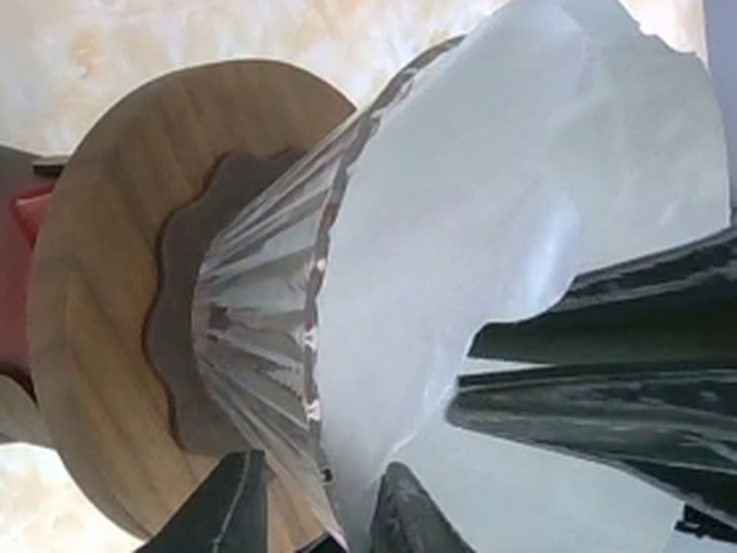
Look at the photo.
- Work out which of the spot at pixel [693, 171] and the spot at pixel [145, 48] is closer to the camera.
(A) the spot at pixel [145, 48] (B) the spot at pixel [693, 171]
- B
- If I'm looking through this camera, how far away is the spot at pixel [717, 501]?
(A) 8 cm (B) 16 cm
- B
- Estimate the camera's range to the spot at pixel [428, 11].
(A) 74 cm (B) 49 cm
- B
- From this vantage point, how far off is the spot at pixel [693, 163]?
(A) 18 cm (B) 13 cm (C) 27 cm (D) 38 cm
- A
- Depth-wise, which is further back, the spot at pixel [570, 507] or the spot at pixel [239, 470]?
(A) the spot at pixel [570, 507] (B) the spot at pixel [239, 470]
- A
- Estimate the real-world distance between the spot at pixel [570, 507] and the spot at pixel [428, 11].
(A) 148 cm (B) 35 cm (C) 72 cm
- B
